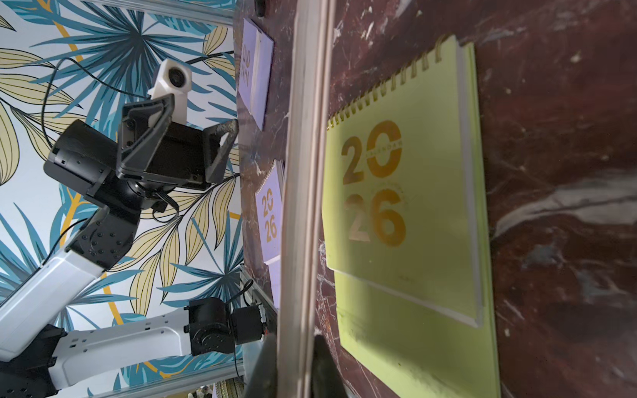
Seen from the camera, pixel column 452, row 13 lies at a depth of 15.5 cm.
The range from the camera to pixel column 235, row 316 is 48.8 cm.
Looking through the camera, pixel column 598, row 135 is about 10.8 cm away.
